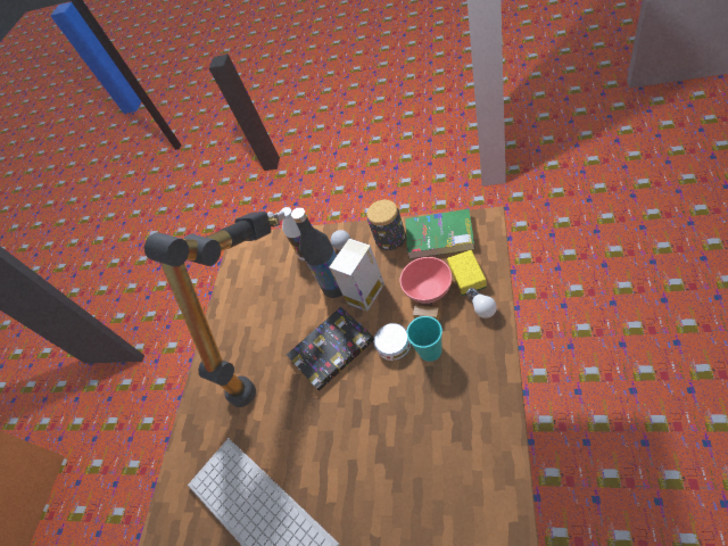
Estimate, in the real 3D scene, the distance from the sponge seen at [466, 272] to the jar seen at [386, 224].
~24 cm.
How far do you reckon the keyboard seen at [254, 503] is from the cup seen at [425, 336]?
~52 cm.
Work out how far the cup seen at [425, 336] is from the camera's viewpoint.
~120 cm.
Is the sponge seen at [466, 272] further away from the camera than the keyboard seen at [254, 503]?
Yes.
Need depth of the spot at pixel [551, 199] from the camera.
~243 cm.
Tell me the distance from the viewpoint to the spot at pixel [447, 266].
~126 cm.
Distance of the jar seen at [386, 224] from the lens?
~132 cm.
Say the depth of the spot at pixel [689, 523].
~159 cm.
